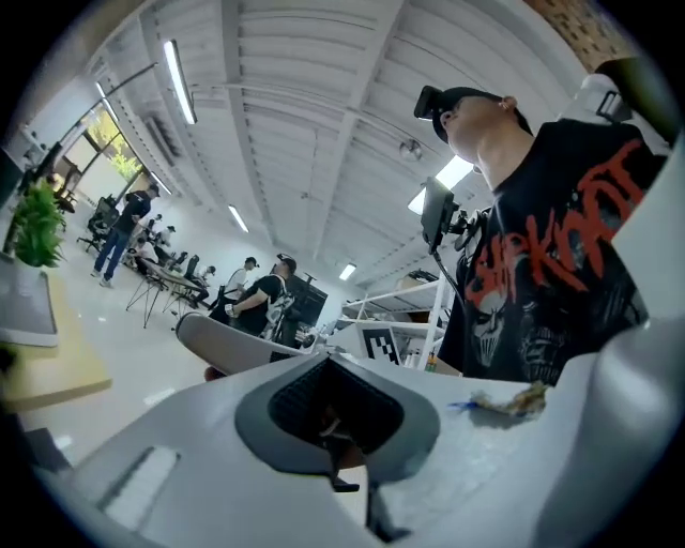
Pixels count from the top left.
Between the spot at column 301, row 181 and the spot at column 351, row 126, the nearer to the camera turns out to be the spot at column 351, row 126.
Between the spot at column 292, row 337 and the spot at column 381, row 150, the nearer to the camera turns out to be the spot at column 381, row 150.
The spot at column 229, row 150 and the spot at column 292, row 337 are 327 cm apart.
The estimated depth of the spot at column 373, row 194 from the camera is 213 cm.
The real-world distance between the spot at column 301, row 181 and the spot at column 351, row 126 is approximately 133 cm.
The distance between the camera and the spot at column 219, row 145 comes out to 191 cm.
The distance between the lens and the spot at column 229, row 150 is 200 cm.
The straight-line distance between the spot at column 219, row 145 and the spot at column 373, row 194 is 275 cm.
